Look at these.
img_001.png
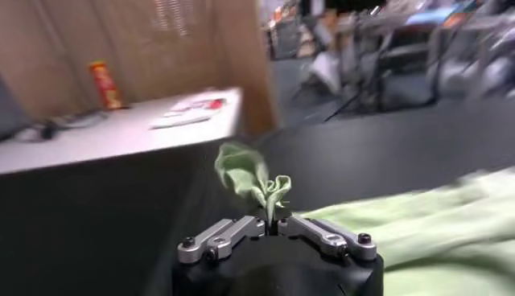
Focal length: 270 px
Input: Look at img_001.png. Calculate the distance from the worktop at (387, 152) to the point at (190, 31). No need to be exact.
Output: 114 cm.
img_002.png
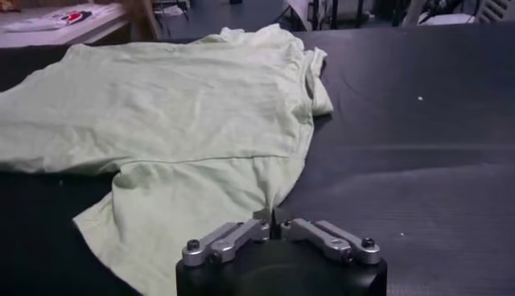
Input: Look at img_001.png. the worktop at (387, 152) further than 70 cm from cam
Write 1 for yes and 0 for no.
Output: 0
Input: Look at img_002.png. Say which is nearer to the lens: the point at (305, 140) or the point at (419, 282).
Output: The point at (419, 282).
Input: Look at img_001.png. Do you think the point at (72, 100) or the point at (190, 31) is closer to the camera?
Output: The point at (190, 31).
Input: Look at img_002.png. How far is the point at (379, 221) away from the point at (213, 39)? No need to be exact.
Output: 43 cm.
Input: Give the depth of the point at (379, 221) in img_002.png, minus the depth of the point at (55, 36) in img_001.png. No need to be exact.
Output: -120 cm.
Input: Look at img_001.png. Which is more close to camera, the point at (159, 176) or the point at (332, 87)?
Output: The point at (159, 176).
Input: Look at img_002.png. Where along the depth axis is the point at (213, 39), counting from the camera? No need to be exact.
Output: 50 cm.
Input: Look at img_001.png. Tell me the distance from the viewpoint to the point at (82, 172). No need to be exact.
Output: 63 cm.
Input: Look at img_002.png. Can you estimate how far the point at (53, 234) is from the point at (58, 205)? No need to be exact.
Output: 3 cm.
